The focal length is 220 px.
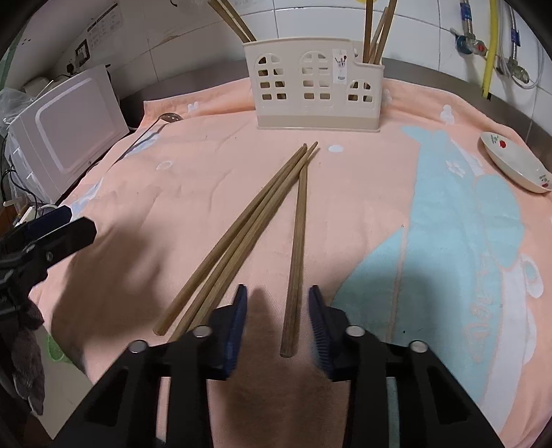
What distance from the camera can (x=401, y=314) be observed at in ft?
0.364

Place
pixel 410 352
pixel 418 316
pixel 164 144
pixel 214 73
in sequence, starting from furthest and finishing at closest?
pixel 214 73 → pixel 164 144 → pixel 418 316 → pixel 410 352

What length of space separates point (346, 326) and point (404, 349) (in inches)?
1.06

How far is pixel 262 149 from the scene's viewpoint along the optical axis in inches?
10.56

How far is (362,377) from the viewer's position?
0.051m

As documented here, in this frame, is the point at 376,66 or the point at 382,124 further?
the point at 382,124

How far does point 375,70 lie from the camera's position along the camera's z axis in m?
0.217

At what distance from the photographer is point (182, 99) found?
42.6 cm

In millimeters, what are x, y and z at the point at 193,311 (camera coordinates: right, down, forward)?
(-55, 57, 128)

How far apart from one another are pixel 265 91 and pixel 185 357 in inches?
12.61

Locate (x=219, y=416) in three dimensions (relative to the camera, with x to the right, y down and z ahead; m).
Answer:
(-0.031, 0.104, 0.081)

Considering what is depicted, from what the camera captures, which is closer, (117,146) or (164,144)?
(164,144)

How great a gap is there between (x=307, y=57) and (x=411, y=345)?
12.13 inches

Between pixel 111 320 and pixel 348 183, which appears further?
pixel 348 183

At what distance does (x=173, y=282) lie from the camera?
5.74 inches

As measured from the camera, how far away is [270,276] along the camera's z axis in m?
0.142

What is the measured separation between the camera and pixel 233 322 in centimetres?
8.4

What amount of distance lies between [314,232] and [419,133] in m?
0.294

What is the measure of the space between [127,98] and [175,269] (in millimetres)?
611

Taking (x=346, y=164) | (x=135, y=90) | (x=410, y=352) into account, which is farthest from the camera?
(x=135, y=90)

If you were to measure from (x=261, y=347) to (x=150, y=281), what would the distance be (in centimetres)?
10.2

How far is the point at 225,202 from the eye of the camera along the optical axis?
201 millimetres

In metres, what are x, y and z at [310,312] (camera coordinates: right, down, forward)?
(0.019, 0.047, 0.110)
